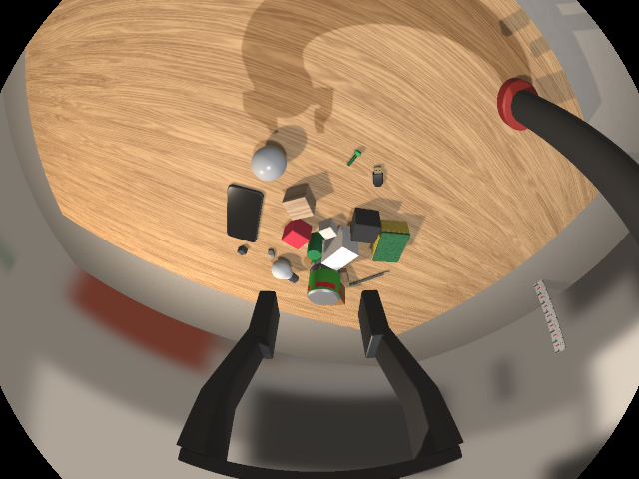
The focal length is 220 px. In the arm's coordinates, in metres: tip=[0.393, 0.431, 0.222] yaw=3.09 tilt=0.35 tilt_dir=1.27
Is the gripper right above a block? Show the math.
Block: at (299, 202)
Spot straight below the gripper: (333, 135)
Error right in the picture ≈ -0.052 m
Error up in the picture ≈ -0.103 m
Picture right, in the arm's axes = (cos(yaw), sin(yaw)) = (cos(3.09), sin(3.09)) = (-0.999, 0.052)
Picture up, in the arm's axes = (-sin(yaw), cos(yaw)) = (-0.052, -0.999)
Move = error right × picture right + error up × picture up = -0.052 × (-0.999, 0.052) + (-0.103) × (-0.052, -0.999) = (0.057, 0.100) m
Goal = tip + move = (0.393, 0.431) + (0.057, 0.100) = (0.450, 0.531) m
Distance to move = √(0.057² + 0.100²) = 0.115 m
Lined up (within 0.02 m)? 0.115 ≥ 0.02, so no
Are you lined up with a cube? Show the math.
Cube: at (365, 226)
Spot straight below the gripper: (333, 135)
Error right in the picture ≈ 0.065 m
Error up in the picture ≈ -0.145 m
Picture right, in the arm's axes = (cos(yaw), sin(yaw)) = (cos(3.09), sin(3.09)) = (-0.999, 0.052)
Picture up, in the arm's axes = (-sin(yaw), cos(yaw)) = (-0.052, -0.999)
Move = error right × picture right + error up × picture up = 0.065 × (-0.999, 0.052) + (-0.145) × (-0.052, -0.999) = (-0.057, 0.148) m
Goal = tip + move = (0.393, 0.431) + (-0.057, 0.148) = (0.336, 0.579) m
Distance to move = √((-0.057)² + 0.148²) = 0.159 m
Lined up (within 0.02 m)? 0.159 ≥ 0.02, so no
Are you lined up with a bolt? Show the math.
Bolt: at (354, 157)
Spot straight below the gripper: (333, 135)
Error right in the picture ≈ 0.036 m
Error up in the picture ≈ -0.033 m
Picture right, in the arm's axes = (cos(yaw), sin(yaw)) = (cos(3.09), sin(3.09)) = (-0.999, 0.052)
Picture up, in the arm's axes = (-sin(yaw), cos(yaw)) = (-0.052, -0.999)
Move = error right × picture right + error up × picture up = 0.036 × (-0.999, 0.052) + (-0.033) × (-0.052, -0.999) = (-0.034, 0.035) m
Goal = tip + move = (0.393, 0.431) + (-0.034, 0.035) = (0.359, 0.466) m
Distance to move = √((-0.034)² + 0.035²) = 0.049 m
Lined up (within 0.02 m)? 0.049 ≥ 0.02, so no
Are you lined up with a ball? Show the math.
Ball: at (269, 163)
Spot straight below the gripper: (333, 135)
Error right in the picture ≈ -0.090 m
Error up in the picture ≈ -0.025 m
Picture right, in the arm's axes = (cos(yaw), sin(yaw)) = (cos(3.09), sin(3.09)) = (-0.999, 0.052)
Picture up, in the arm's axes = (-sin(yaw), cos(yaw)) = (-0.052, -0.999)
Move = error right × picture right + error up × picture up = -0.090 × (-0.999, 0.052) + (-0.025) × (-0.052, -0.999) = (0.091, 0.020) m
Goal = tip + move = (0.393, 0.431) + (0.091, 0.020) = (0.484, 0.451) m
Distance to move = √(0.091² + 0.020²) = 0.093 m
Lined up (within 0.02 m)? 0.093 ≥ 0.02, so no
